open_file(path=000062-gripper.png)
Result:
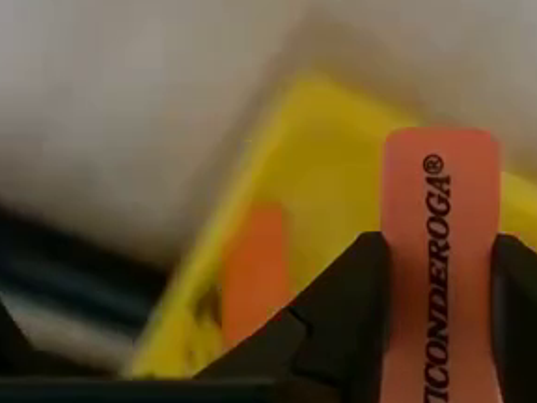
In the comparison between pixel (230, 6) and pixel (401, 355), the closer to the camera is pixel (401, 355).
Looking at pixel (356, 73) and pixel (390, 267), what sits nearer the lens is pixel (390, 267).
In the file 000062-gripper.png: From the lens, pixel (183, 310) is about 17.1cm away.
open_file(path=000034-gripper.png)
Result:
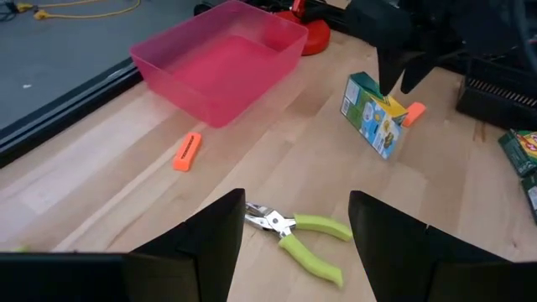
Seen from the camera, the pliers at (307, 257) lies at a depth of 28.3cm.
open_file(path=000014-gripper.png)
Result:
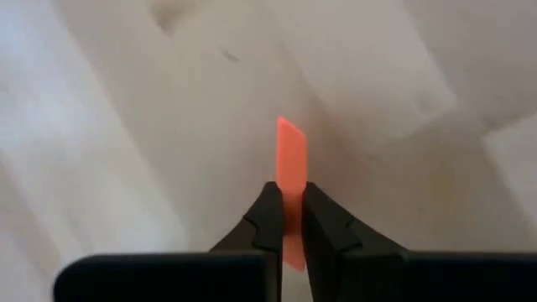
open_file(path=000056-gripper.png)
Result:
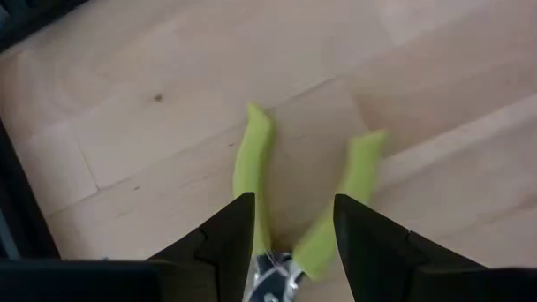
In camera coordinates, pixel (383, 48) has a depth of 14.1cm.
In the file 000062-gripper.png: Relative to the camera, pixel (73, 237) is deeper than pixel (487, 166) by 12.4cm.
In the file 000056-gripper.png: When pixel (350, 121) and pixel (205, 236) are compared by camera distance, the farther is pixel (350, 121).
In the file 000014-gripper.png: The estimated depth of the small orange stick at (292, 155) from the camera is 10.2cm.
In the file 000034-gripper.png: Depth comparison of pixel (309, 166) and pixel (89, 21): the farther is pixel (89, 21).
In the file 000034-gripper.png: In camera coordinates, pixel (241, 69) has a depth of 50.8cm.
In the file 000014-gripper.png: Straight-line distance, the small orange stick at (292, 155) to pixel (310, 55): 4.9cm.
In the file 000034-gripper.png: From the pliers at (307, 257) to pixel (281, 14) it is 50.5cm.
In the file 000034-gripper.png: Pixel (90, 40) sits 212.4cm from the camera.
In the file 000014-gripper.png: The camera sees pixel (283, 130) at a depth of 10.5cm.
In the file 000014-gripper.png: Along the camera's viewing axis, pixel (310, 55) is 12.0cm out.
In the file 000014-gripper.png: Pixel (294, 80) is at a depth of 12.4cm.
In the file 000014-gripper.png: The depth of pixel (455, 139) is 11.2cm.
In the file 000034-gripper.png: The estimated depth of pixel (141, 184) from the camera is 34.2cm.
